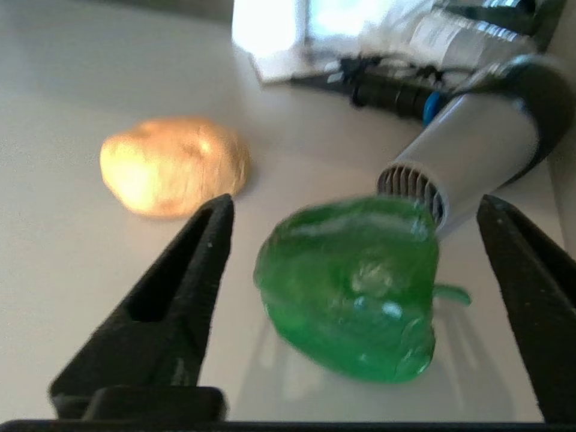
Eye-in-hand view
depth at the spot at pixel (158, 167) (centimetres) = 23.9
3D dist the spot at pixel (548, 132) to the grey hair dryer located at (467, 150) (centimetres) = 7.9
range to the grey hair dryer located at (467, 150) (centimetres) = 23.5
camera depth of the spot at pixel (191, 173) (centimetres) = 24.4
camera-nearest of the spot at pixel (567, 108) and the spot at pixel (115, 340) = spot at pixel (115, 340)
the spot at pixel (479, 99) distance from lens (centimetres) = 26.0
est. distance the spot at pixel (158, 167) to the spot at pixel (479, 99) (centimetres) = 21.8
